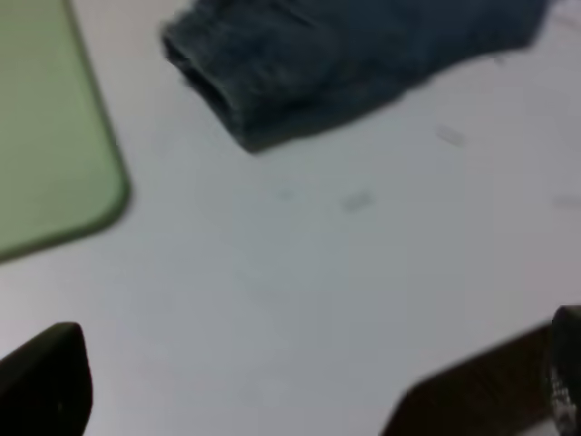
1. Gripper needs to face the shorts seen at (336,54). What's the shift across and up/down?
right: 3.2 cm / up: 2.4 cm
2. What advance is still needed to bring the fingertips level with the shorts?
36.1 cm
